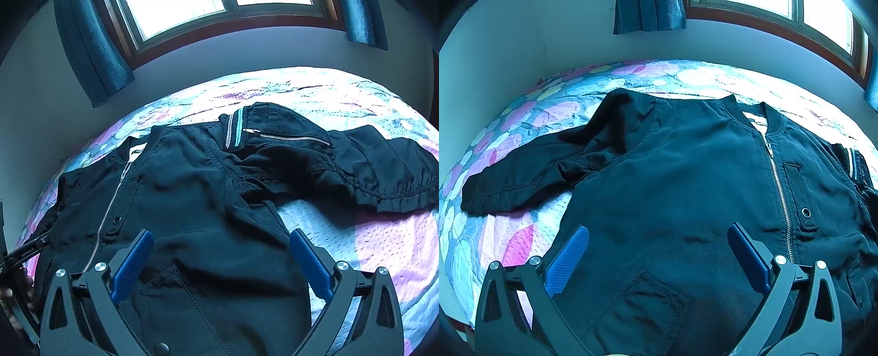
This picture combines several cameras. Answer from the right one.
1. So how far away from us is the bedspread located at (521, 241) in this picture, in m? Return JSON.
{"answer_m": 0.14}
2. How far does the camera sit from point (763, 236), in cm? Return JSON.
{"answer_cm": 14}
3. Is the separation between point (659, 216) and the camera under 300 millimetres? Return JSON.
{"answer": true}
